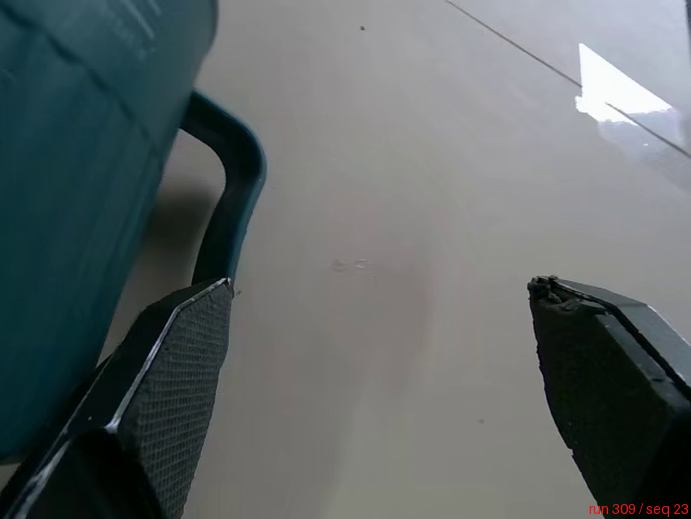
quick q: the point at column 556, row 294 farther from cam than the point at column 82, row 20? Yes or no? yes
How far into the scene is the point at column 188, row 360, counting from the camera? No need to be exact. By my estimate, the point at column 188, row 360 is 7 cm from the camera.
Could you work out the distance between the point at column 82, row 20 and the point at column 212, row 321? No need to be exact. The actual distance between the point at column 82, row 20 and the point at column 212, row 321 is close to 6 cm.
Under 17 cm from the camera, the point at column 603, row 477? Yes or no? yes
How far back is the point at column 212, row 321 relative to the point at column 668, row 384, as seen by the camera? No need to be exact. Relative to the camera, the point at column 212, row 321 is deeper than the point at column 668, row 384 by 3 cm.
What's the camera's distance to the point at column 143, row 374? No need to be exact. The point at column 143, row 374 is at a depth of 6 cm.
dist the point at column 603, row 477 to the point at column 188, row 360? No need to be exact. The point at column 188, row 360 lies at a distance from the point at column 603, row 477 of about 7 cm.
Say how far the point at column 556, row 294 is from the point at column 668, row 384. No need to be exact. The segment joining the point at column 556, row 294 and the point at column 668, row 384 has a length of 3 cm.
